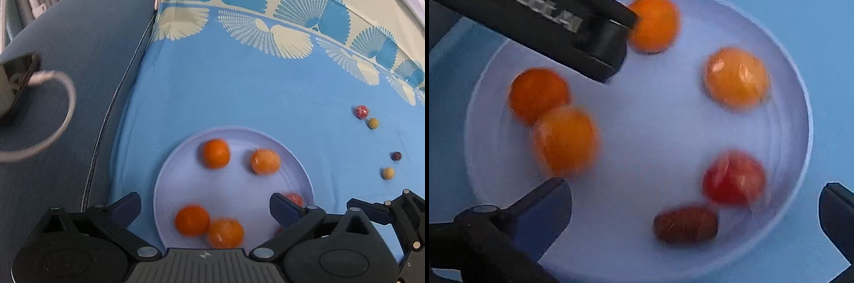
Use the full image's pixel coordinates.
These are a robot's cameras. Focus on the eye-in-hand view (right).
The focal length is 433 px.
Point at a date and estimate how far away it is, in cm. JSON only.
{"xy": [687, 225], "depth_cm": 20.7}
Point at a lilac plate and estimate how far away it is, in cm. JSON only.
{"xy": [786, 67], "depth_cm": 25.8}
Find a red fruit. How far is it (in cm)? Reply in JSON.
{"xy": [734, 178], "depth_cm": 21.7}
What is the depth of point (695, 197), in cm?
22.9
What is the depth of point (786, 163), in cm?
23.2
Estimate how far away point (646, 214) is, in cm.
22.2
